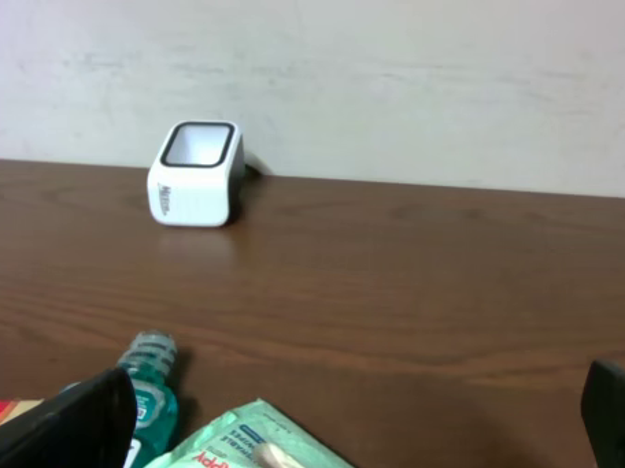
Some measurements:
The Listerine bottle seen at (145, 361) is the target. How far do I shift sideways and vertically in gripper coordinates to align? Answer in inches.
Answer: Aligning the claw with the Listerine bottle seen at (145, 361) in the gripper frame takes 5.1 inches left and 4.4 inches down.
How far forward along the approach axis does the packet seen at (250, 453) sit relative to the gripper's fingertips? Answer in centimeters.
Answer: Something like 8.9 centimeters.
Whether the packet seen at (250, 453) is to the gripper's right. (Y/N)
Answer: N
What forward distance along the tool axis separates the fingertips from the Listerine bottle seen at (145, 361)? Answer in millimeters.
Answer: Roughly 151 millimeters ahead of the tips.
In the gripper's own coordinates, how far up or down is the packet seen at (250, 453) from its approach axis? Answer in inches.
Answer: For the arm to point straight at the packet seen at (250, 453), its up/down shift in the gripper's own frame is 4.7 inches down.
